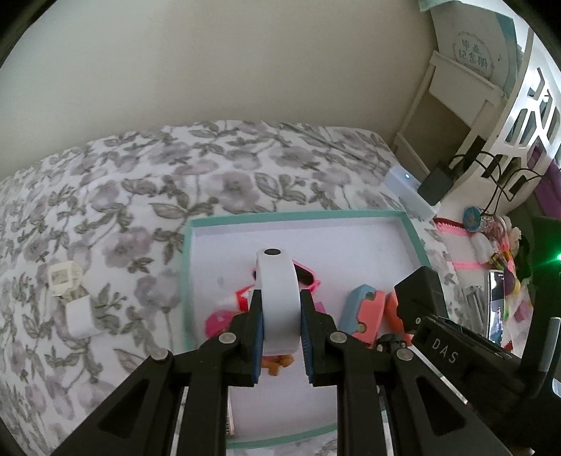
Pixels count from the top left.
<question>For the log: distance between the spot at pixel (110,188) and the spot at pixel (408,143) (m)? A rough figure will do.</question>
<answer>0.65 m or so.</answer>
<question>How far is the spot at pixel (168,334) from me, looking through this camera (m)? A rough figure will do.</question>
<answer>I'd estimate 0.18 m.</answer>
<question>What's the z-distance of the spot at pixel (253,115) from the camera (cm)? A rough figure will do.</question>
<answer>44 cm from the camera.</answer>
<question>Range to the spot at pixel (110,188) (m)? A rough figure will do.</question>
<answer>Depth: 0.26 m.</answer>
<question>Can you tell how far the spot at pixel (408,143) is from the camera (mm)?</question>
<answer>The spot at pixel (408,143) sits about 476 mm away.</answer>
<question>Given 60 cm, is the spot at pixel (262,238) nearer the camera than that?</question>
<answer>Yes</answer>
